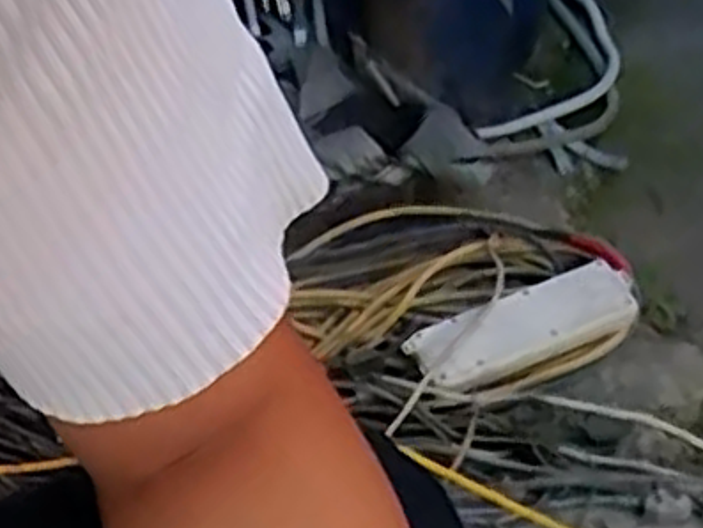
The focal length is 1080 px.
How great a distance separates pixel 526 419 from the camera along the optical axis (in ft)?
3.336

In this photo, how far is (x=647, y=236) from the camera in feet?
4.522

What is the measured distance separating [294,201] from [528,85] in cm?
140.9

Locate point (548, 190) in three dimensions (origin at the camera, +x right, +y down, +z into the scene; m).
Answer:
(0.257, -0.096, 1.466)

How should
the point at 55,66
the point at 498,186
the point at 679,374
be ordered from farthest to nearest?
the point at 498,186 > the point at 679,374 > the point at 55,66

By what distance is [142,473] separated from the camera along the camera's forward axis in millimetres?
287

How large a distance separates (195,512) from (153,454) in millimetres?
21

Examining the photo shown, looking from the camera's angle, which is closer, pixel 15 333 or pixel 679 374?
pixel 15 333

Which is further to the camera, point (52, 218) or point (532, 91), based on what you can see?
point (532, 91)

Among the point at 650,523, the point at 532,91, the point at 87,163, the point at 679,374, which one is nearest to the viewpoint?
the point at 87,163

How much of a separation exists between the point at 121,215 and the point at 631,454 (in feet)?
2.749

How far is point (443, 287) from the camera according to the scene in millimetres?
1242

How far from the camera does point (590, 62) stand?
5.637 ft

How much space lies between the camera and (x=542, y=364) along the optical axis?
109.7 cm

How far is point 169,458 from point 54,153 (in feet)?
0.316

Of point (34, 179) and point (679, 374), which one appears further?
point (679, 374)

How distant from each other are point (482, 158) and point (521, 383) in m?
0.353

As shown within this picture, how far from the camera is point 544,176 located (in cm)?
148.5

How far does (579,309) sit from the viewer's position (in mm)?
1131

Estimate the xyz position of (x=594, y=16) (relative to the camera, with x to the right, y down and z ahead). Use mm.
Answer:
(375, -384, 1760)

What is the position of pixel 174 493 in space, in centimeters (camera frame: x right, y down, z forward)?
(-4.7, 6.1, 28.2)

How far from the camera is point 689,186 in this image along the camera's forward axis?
147.8 cm

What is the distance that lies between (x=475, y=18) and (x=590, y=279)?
1.549 ft
